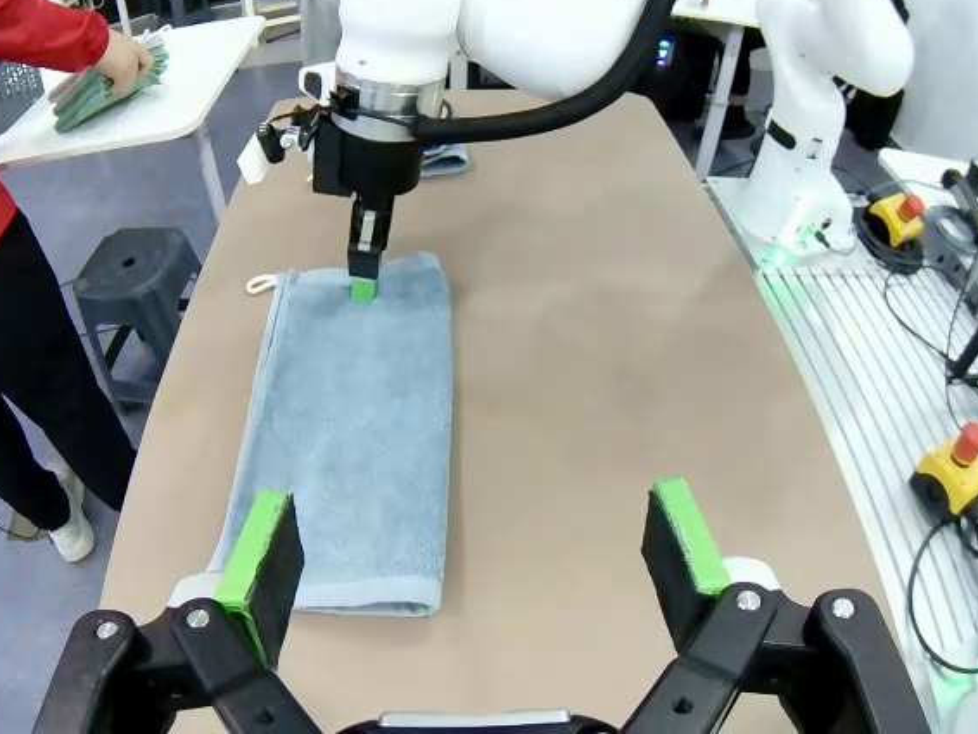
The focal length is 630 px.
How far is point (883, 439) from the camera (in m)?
0.655
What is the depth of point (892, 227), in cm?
88.3
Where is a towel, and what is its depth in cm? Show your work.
Location: (348, 418)
Endpoints: (245, 426), (450, 437)
Size in the image = sqrt((450 - 245)**2 + (437 - 426)**2) = 205 px
True size ~ 17.1 cm
Distance = focal length * true size / size in the image = 630 * 17.1 / 205 = 52.6 cm
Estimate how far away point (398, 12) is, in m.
0.402
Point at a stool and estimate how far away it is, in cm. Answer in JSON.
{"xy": [130, 285], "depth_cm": 130.1}
